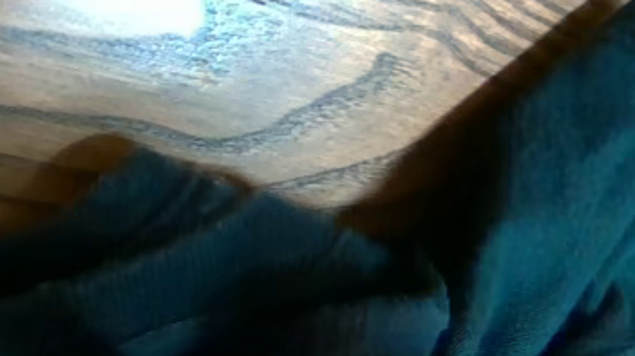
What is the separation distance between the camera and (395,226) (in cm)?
13.2

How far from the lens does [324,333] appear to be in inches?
3.84

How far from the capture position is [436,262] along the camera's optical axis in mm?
125

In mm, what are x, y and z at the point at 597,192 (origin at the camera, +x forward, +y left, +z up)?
(123, -56, -3)

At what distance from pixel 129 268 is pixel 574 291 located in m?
0.09

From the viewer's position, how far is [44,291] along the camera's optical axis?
8.7 cm

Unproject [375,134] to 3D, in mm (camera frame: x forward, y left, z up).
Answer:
(120, -11, 9)

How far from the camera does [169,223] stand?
0.10m

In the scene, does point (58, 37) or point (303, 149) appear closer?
point (58, 37)

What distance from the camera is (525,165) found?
11.9cm

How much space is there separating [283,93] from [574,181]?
0.06 meters

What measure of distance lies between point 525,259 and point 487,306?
0.040 ft

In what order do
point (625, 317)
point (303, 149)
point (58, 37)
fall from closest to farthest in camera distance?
point (58, 37), point (303, 149), point (625, 317)

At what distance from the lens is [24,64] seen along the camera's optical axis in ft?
0.28

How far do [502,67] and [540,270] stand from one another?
4.3 centimetres

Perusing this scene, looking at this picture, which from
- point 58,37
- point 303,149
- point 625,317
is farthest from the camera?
point 625,317

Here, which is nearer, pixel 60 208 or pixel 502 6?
pixel 60 208

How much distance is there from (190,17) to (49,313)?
0.05 meters

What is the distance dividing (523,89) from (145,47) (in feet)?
0.27

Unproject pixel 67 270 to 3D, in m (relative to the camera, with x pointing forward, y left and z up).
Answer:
(0.095, 0.042, -0.015)

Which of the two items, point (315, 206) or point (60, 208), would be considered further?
point (315, 206)

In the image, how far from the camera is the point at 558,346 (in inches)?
5.45

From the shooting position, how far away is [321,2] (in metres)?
0.10
